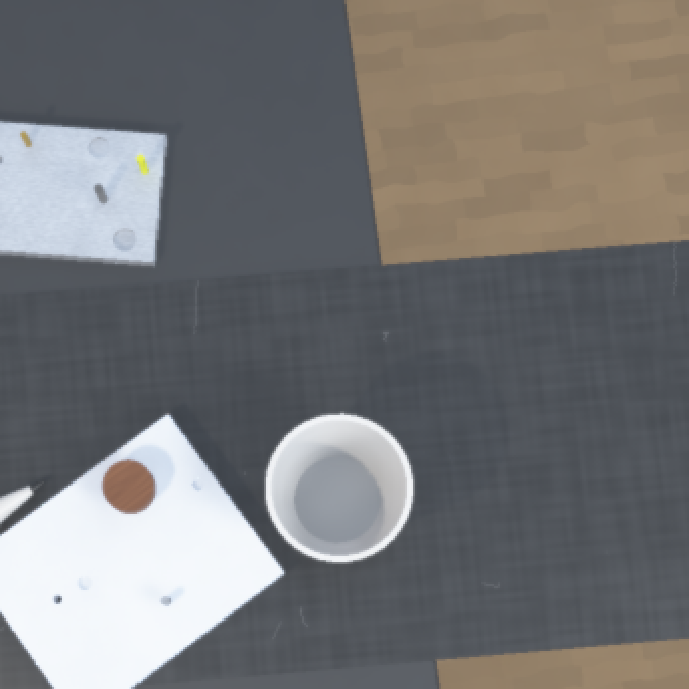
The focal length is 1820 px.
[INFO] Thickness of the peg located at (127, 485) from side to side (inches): 1.1
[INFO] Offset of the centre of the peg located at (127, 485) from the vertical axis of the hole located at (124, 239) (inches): 5.8
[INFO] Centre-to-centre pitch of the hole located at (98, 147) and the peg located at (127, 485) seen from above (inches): 8.0
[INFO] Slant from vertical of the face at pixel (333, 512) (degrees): 90
